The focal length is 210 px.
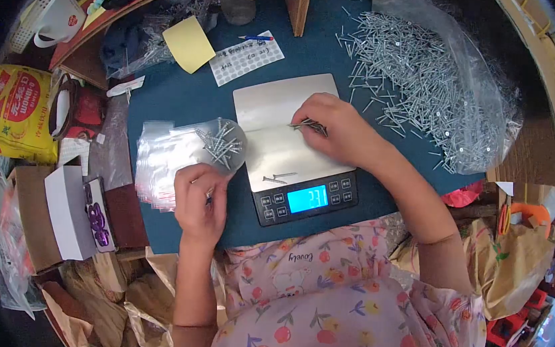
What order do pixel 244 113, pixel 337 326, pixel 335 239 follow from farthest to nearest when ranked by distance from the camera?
pixel 335 239 > pixel 244 113 > pixel 337 326

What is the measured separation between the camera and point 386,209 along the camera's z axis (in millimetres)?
324

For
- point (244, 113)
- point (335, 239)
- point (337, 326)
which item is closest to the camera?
point (337, 326)

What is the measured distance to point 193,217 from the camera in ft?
0.67

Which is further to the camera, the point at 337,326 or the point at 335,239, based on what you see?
the point at 335,239

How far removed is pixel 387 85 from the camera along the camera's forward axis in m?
0.32

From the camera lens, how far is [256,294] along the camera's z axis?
0.974 ft

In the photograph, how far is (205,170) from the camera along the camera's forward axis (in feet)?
0.72

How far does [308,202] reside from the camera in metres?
0.31

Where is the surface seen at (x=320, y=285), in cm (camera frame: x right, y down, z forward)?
(6.4, 17.3, 28.0)

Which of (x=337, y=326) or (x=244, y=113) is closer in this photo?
(x=337, y=326)

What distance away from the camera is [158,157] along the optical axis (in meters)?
0.32

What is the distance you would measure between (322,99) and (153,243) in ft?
1.21

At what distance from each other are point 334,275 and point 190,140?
12.87 inches

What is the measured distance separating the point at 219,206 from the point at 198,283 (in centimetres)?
12.7

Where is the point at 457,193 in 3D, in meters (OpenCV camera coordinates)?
(0.584, 0.060, 0.476)

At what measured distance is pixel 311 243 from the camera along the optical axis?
13.59 inches

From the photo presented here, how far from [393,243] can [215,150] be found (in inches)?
35.45

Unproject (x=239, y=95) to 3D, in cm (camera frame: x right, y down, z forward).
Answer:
(-5.9, -11.9, 29.5)

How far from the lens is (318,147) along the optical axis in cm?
26.7

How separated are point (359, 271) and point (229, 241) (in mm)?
225

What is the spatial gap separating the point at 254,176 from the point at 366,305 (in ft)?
0.77
